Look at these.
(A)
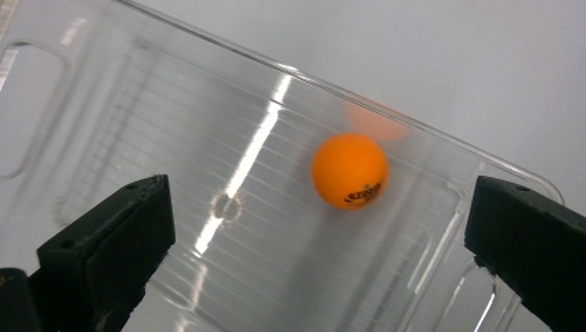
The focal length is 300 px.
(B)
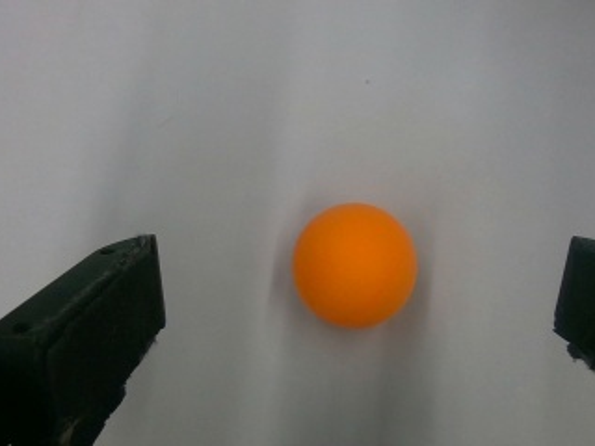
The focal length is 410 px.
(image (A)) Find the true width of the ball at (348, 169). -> About 39 mm, judging by the image.
